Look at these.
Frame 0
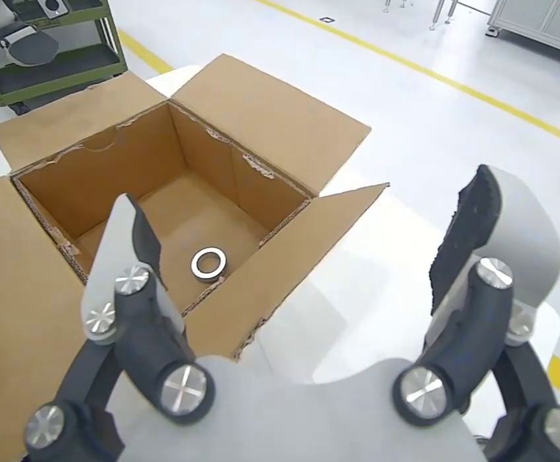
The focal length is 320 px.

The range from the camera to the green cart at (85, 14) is 134 centimeters.
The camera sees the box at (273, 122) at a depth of 43 centimeters.
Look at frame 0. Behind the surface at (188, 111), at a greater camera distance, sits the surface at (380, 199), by 10 centimeters.
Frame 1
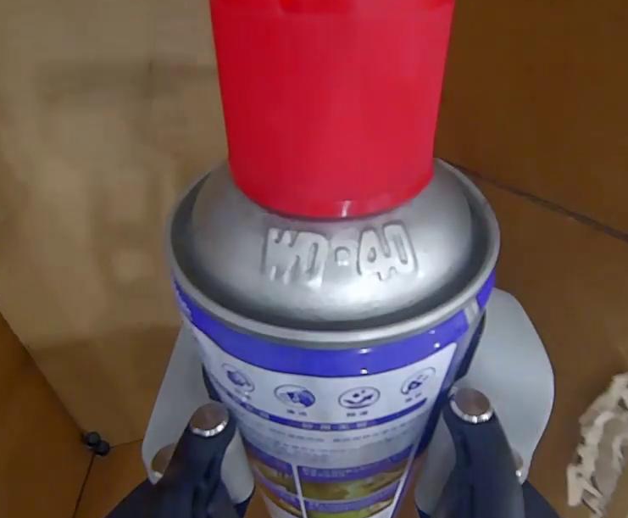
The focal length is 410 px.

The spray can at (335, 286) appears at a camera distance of 6 centimeters.
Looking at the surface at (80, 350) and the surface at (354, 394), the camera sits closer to the surface at (354, 394).
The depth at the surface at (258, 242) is 7 centimeters.
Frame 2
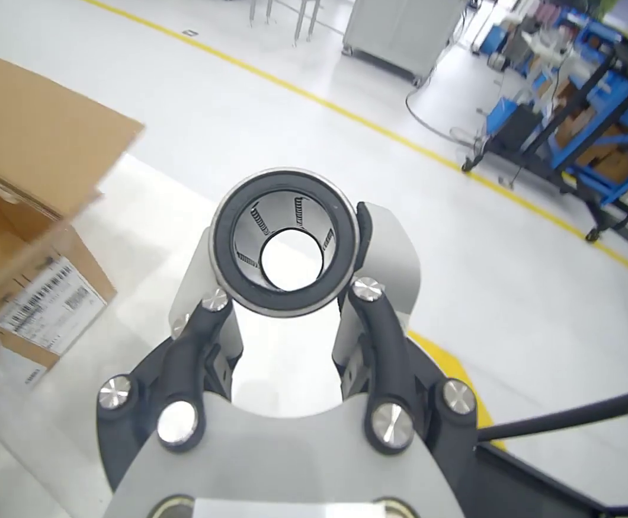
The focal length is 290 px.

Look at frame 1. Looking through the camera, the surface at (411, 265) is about 6 centimeters away.
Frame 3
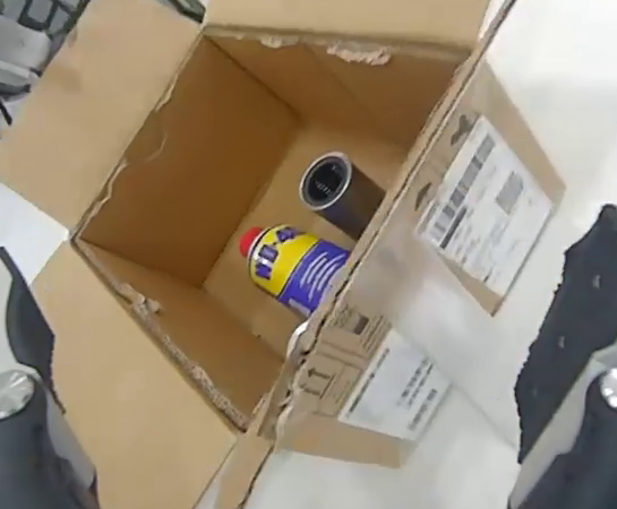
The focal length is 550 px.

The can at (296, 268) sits 43 centimeters from the camera.
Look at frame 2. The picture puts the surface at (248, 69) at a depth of 203 centimeters.
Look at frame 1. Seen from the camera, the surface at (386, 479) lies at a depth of 9 centimeters.
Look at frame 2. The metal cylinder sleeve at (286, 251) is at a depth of 47 centimeters.
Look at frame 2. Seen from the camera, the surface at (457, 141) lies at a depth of 217 centimeters.
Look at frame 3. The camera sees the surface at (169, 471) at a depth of 29 centimeters.
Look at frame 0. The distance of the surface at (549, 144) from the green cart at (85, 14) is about 252 centimeters.
